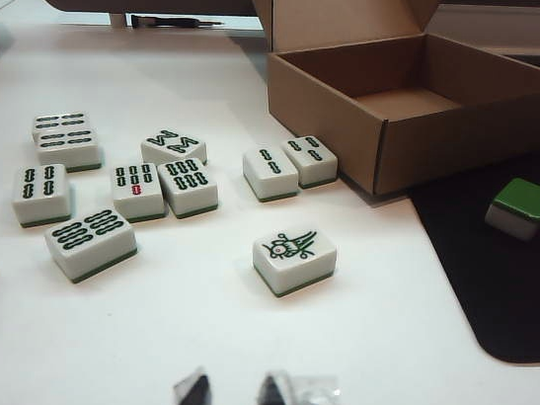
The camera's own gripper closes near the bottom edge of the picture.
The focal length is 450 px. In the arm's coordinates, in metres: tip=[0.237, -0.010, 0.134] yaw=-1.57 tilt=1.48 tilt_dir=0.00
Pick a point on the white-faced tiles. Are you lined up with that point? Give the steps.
White-faced tiles: pixel (293, 261)
Where the gripper would land, going straight down: below the image
Error right in the image ≈ 0.016 m
Error up in the image ≈ 0.143 m
Image right, in the arm's axes = (cos(yaw), sin(yaw)) = (cos(-1.57), sin(-1.57)) = (0.001, -1.000)
Image up, in the arm's axes = (-sin(yaw), cos(yaw)) = (1.000, 0.001)
Move = error right × image right + error up × image up = 0.016 × (0.001, -1.000) + 0.143 × (1.000, 0.001) = (0.143, -0.016) m
New position = tip + move = (0.237, -0.010) + (0.143, -0.016) = (0.380, -0.026) m
Length of the move = √(0.143² + (-0.016)²) = 0.144 m
Lined up (within 0.02 m)? 0.144 ≥ 0.02, so no
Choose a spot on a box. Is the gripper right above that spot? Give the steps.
Box: pixel (420, 116)
Where the gripper would land, going straight down: below the image
Error right in the image ≈ 0.102 m
Error up in the image ≈ 0.236 m
Image right, in the arm's axes = (cos(yaw), sin(yaw)) = (cos(-1.57), sin(-1.57)) = (0.001, -1.000)
Image up, in the arm's axes = (-sin(yaw), cos(yaw)) = (1.000, 0.001)
Move = error right × image right + error up × image up = 0.102 × (0.001, -1.000) + 0.236 × (1.000, 0.001) = (0.236, -0.102) m
New position = tip + move = (0.237, -0.010) + (0.236, -0.102) = (0.473, -0.112) m
Length of the move = √(0.236² + (-0.102)²) = 0.257 m
Lined up (within 0.02 m)? 0.257 ≥ 0.02, so no
